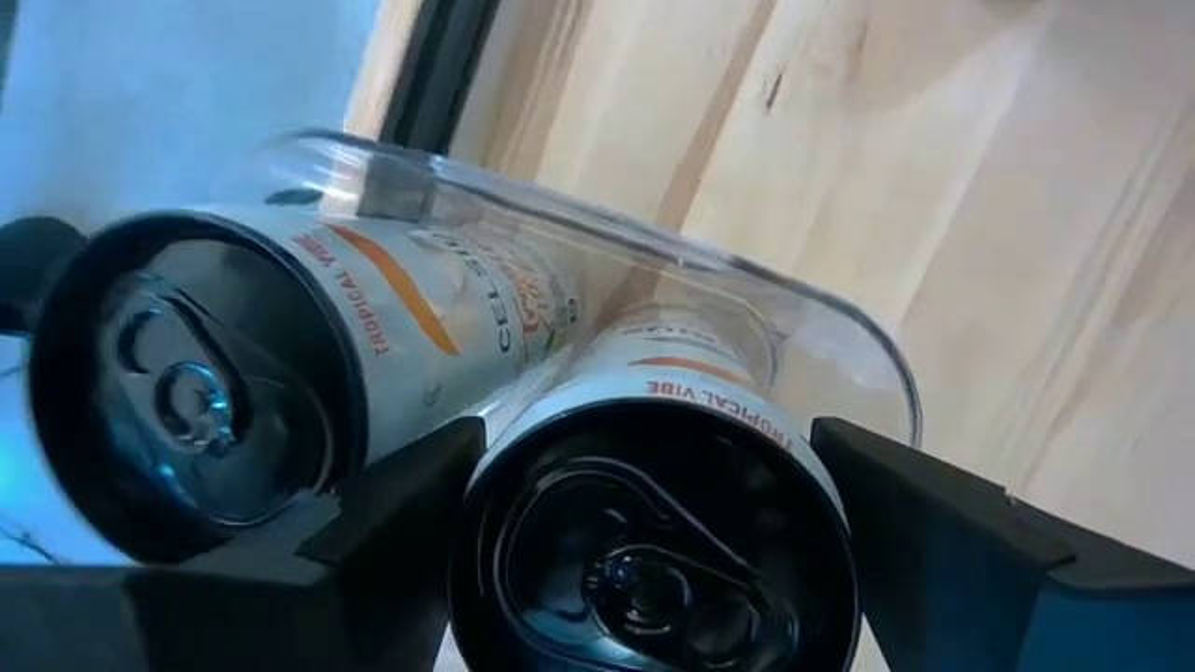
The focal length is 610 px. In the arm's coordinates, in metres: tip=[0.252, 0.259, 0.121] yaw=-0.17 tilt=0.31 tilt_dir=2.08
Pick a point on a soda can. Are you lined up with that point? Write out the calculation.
Soda can: at (643, 514)
Spot straight below the gripper: (657, 447)
Error right in the image: about 0.003 m
Error up in the image: about 0.001 m
Image right, in the arm's axes = (cos(yaw), sin(yaw)) = (cos(-0.17), sin(-0.17)) = (0.986, -0.169)
Image up, in the arm's axes = (-sin(yaw), cos(yaw)) = (0.169, 0.986)
Move = error right * image right + error up * image up = 0.003 * (0.986, -0.169) + 0.001 * (0.169, 0.986) = (0.003, 0.000) m
New position = tip + move = (0.252, 0.259) + (0.003, 0.000) = (0.255, 0.259) m
Length of the move = sqrt(0.003^2 + 0.000^2) = 0.003 m
Lined up (within 0.02 m)? 0.003 < 0.02, so yes
